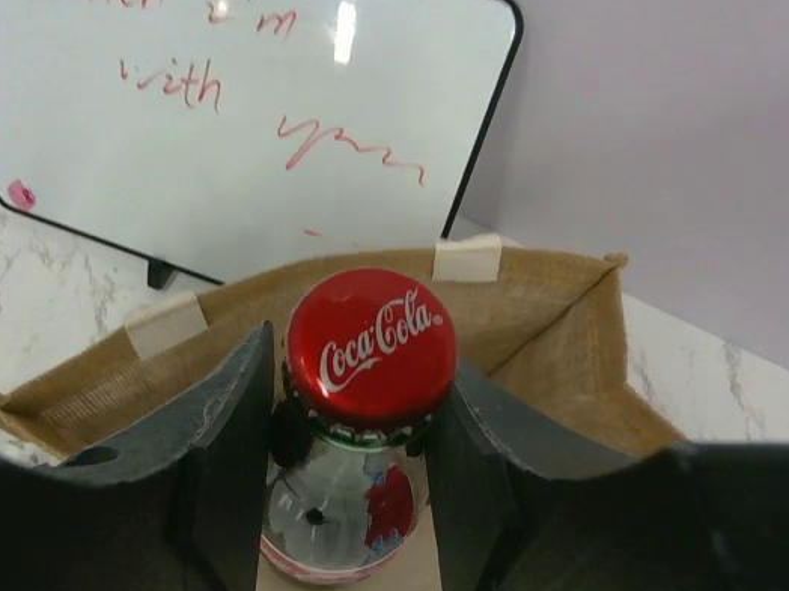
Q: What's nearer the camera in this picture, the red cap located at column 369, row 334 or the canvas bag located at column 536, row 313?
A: red cap
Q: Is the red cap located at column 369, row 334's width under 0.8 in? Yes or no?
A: no
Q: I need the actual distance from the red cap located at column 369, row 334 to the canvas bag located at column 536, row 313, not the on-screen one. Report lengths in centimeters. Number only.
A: 28.7
